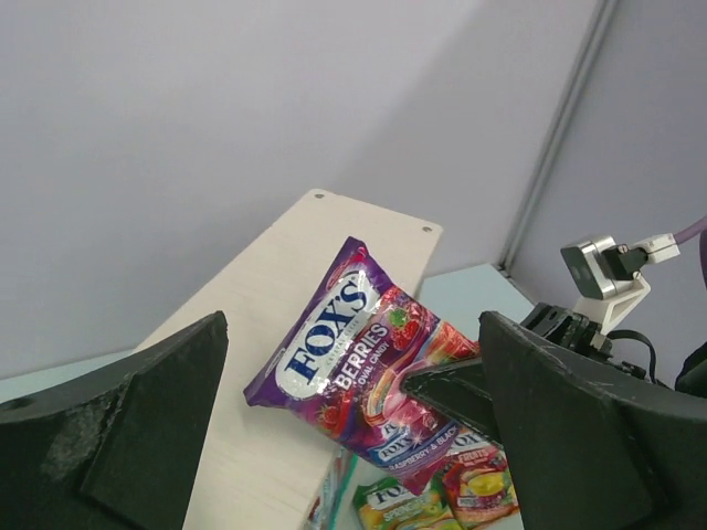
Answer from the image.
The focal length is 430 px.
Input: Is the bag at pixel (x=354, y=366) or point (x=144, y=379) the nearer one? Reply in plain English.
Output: Comparing the bag at pixel (x=354, y=366) with point (x=144, y=379), the nearer to the camera is point (x=144, y=379).
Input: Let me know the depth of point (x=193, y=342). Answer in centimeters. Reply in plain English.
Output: The image puts point (x=193, y=342) at a depth of 11.8 centimetres.
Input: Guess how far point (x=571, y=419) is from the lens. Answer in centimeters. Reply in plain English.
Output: In this image, the depth of point (x=571, y=419) is roughly 8.5 centimetres.
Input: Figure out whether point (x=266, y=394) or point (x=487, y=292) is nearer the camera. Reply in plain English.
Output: Between point (x=487, y=292) and point (x=266, y=394), the one that comes first in depth is point (x=266, y=394).
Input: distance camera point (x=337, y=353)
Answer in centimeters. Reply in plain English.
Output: Point (x=337, y=353) is at a depth of 29.5 centimetres.
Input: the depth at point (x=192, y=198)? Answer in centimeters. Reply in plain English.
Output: The scene depth at point (x=192, y=198) is 66.8 centimetres.
